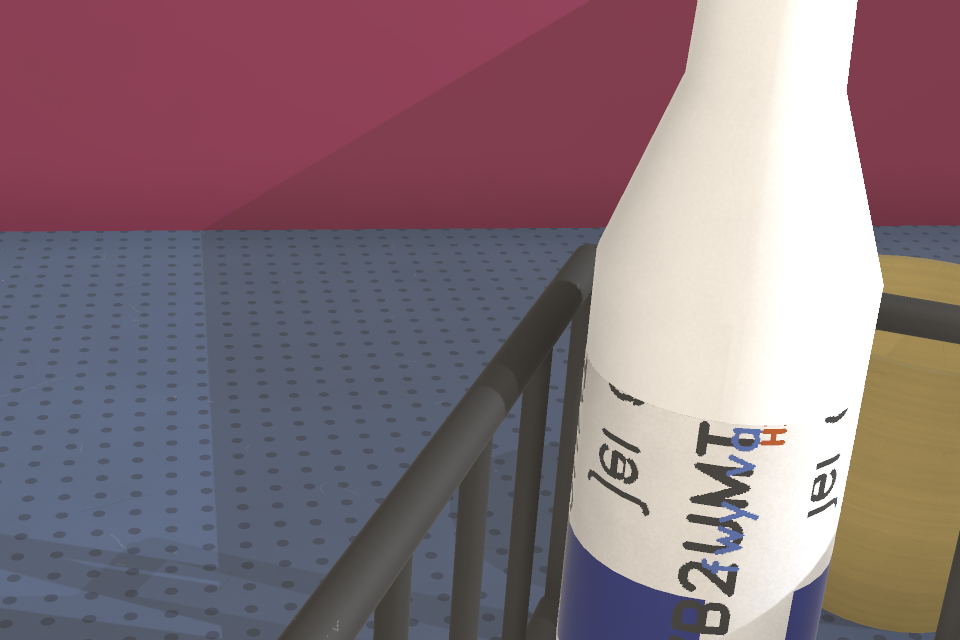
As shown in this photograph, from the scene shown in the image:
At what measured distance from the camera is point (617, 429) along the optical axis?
0.293 m

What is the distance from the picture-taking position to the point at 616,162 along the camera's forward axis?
71.5cm

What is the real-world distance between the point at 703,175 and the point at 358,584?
108 mm

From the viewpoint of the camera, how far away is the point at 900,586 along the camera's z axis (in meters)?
0.406

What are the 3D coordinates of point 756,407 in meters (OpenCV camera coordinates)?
(0.055, 0.017, 0.277)

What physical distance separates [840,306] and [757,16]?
5.8 centimetres

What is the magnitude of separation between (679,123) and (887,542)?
177mm

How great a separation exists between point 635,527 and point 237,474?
0.212 metres

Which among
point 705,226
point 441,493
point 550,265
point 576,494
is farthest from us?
point 550,265

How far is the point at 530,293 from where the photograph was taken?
639 millimetres

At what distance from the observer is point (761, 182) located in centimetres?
26.8

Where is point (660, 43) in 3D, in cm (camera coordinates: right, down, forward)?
(8.9, -13.7, 69.4)

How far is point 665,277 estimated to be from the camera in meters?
0.275

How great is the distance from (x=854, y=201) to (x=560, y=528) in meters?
0.149

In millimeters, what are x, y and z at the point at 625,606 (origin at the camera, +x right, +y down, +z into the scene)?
(31, 62, 304)

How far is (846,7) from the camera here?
26.6cm

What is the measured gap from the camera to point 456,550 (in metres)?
0.291

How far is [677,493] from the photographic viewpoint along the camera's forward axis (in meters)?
0.288

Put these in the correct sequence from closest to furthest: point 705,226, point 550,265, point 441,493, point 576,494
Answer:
point 441,493
point 705,226
point 576,494
point 550,265

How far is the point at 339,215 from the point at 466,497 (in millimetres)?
428

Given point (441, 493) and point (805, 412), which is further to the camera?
point (805, 412)

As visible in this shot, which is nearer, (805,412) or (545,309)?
(805,412)

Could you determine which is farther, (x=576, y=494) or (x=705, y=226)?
(x=576, y=494)
